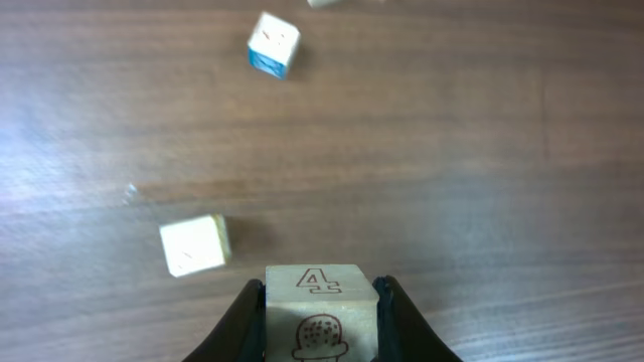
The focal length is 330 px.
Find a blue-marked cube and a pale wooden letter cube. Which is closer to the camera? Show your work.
Blue-marked cube: pixel (274, 40), depth ~ 24.4 cm
Pale wooden letter cube: pixel (320, 296), depth ~ 8.4 cm
Comparison: 8.4 < 24.4
Closer to the camera: pale wooden letter cube
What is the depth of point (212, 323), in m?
0.247
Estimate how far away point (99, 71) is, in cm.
24.8
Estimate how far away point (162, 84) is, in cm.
25.5
